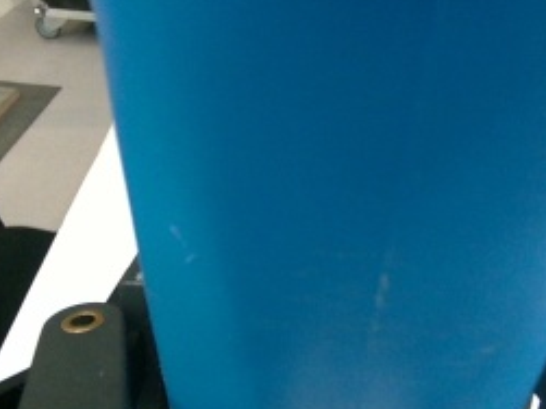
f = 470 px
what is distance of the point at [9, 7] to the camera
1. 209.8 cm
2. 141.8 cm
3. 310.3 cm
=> 1.
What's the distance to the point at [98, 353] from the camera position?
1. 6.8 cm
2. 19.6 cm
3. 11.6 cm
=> 1.
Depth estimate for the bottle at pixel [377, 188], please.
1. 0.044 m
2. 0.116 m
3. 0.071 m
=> 1.
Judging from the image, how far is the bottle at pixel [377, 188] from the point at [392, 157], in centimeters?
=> 0.3 cm
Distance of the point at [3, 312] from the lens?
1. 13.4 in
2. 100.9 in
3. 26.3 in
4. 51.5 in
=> 1.
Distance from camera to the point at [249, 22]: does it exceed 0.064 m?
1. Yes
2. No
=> 2.
